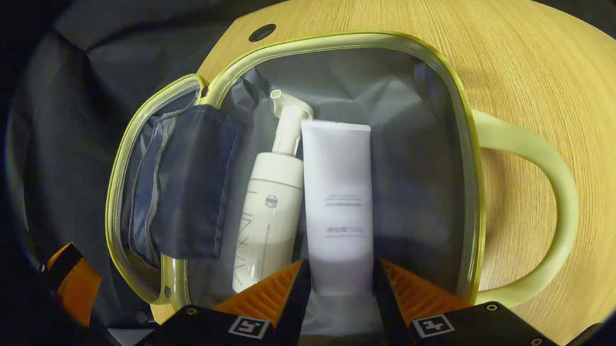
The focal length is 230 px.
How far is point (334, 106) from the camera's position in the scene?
202 millimetres

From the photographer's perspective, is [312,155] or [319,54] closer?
[312,155]

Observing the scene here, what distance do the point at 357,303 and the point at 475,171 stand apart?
13.0 cm

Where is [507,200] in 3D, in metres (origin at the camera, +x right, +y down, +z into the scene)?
(0.162, 0.028, 0.131)

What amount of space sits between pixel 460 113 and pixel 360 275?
131 millimetres

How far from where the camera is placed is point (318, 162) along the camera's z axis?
14.0 centimetres

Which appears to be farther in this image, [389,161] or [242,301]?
[389,161]

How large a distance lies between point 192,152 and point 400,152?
170mm

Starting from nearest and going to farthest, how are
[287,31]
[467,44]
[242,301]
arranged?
1. [242,301]
2. [467,44]
3. [287,31]

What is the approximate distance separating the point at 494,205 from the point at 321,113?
18.1 centimetres

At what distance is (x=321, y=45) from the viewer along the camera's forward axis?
0.157m

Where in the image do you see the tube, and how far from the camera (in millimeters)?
(338,203), 135 millimeters

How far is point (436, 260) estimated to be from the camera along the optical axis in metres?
0.126

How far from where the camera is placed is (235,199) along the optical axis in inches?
7.93

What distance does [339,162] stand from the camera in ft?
0.454

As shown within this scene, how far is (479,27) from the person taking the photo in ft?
0.534

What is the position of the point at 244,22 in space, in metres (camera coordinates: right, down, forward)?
(-0.143, -0.344, 0.351)

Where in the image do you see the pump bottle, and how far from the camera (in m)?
[267, 217], 0.154 m

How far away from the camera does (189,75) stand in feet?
0.725
